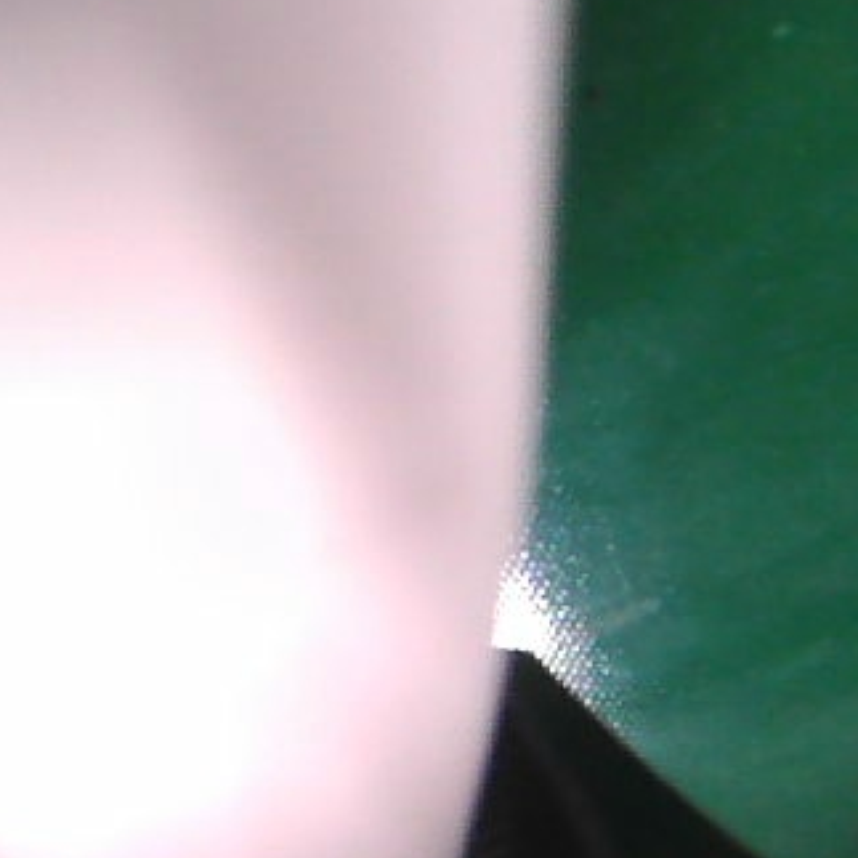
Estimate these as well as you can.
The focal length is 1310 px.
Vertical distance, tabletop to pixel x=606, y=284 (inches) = 0
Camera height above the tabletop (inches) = 5
